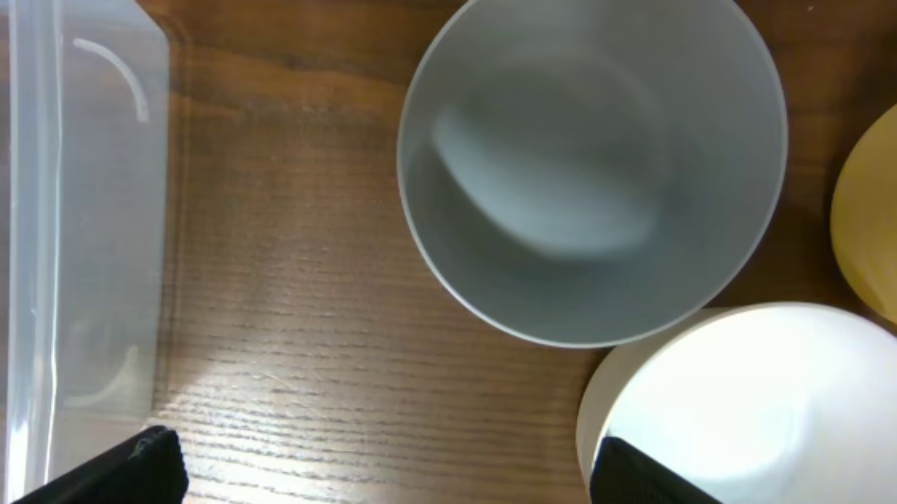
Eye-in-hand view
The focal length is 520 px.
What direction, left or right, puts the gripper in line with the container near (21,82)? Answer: Left.
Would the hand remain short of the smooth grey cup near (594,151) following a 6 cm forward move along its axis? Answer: Yep.
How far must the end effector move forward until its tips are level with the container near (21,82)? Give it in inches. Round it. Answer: 6 in.
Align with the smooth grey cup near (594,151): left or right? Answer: Right.
